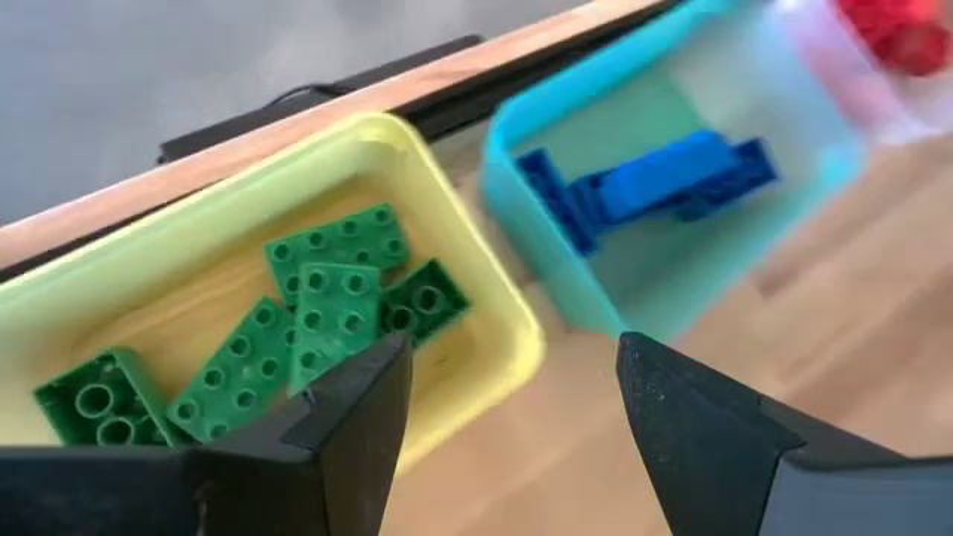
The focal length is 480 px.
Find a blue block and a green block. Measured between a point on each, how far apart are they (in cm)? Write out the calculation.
Blue block: at (538, 166), depth ≈ 26.0 cm
Green block: at (227, 396), depth ≈ 20.2 cm
Offset across the image ≈ 17.6 cm
Depth offset = 26.0 - 20.2 = 5.8 cm
Total distance = √(offset across the image² + depth offset²) = √(17.6² + 5.8²) = 18.5 cm
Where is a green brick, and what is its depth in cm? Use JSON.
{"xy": [104, 401], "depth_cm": 19.6}
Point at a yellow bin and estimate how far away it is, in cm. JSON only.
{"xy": [154, 291], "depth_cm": 21.7}
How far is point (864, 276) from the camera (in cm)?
33.0
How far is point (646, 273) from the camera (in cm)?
28.7
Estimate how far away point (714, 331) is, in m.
0.29
